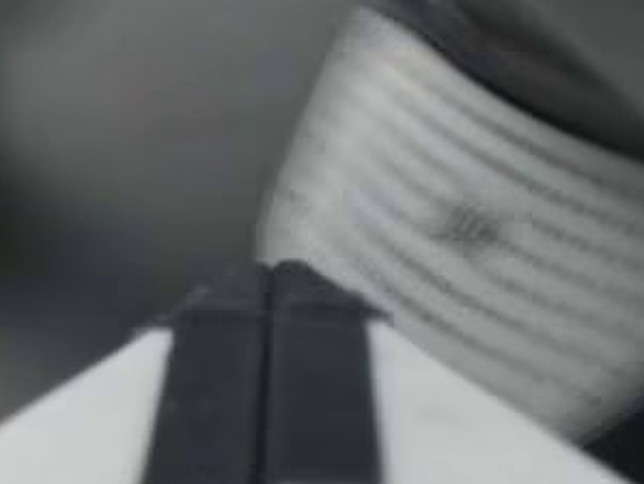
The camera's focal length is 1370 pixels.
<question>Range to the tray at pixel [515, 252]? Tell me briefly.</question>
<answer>Roughly 364 mm.</answer>
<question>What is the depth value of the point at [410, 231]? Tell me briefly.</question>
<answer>It's roughly 391 mm from the lens.</answer>
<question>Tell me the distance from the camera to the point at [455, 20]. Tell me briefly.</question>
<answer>I'd estimate 322 mm.</answer>
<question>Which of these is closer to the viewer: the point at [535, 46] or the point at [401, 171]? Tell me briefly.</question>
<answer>That would be the point at [535, 46].</answer>
